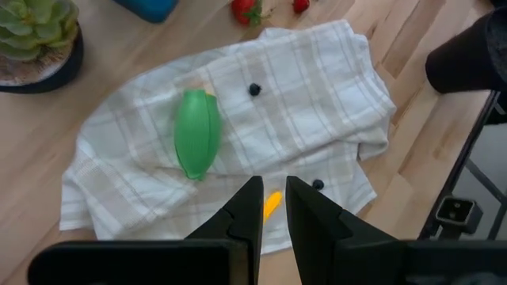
The gripper should point straight at the red strawberry at (245, 16). How far must it move in each in-plane direction?
0.9 inches to the left / 3.8 inches up

Where does the dark berry at (254, 89) sit relative to the end effector, in its frame, along all three axes?
0.4 inches to the left / 0.5 inches up / 8.2 inches forward

Teleop here — fingers closer to the green pod or the white checked towel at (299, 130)?
the green pod

